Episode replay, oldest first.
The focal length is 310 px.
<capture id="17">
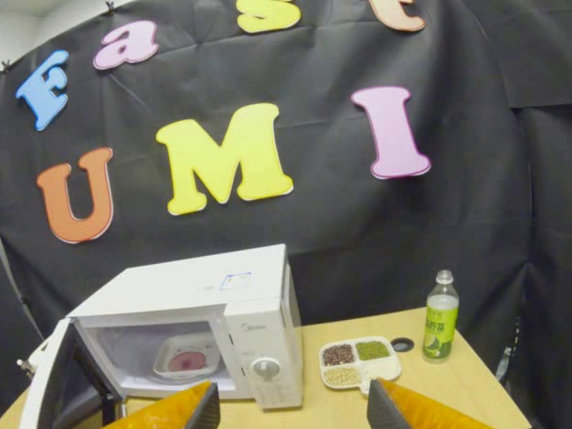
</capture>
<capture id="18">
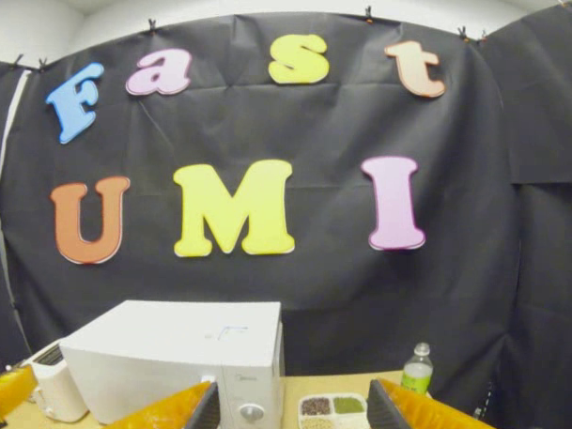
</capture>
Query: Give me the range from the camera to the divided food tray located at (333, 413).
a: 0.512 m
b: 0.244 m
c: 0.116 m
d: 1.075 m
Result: a
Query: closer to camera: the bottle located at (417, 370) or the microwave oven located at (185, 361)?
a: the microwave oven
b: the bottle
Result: a
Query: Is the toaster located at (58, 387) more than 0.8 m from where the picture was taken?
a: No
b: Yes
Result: a
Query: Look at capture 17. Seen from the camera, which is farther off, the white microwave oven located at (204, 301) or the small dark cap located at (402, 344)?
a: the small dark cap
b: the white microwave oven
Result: a
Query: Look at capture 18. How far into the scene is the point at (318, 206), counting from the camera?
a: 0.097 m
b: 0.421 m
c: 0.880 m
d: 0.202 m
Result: c
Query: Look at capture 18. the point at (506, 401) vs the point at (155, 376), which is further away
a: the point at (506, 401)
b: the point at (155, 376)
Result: a
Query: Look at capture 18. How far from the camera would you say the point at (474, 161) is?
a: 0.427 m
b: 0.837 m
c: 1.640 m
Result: b
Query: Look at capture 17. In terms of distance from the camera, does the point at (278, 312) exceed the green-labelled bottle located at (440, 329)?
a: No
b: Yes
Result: a
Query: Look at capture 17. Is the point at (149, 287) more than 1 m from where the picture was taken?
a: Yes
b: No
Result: b
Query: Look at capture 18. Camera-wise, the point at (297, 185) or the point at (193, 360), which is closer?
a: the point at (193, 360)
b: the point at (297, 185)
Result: a
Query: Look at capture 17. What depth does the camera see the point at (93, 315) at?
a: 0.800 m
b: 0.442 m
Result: b
